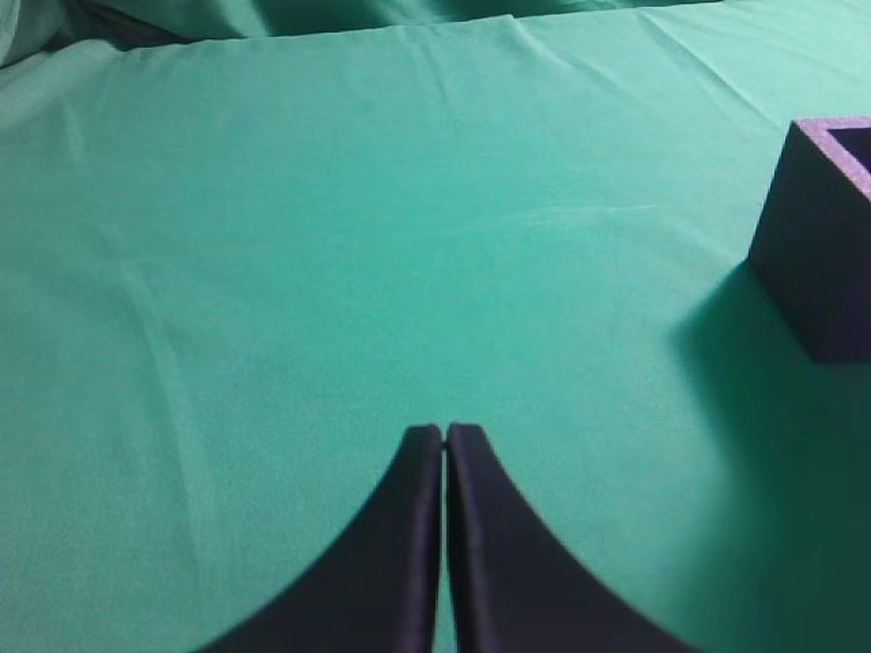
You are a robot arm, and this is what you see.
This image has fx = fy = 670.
[request] Which way is the cube groove at x=817, y=260, left or right of the gripper jaws?
[reply] The cube groove at x=817, y=260? right.
[request] What's the along-axis gap between the gripper tips and the cube groove at x=817, y=260?
[reply] 17.6 cm forward.
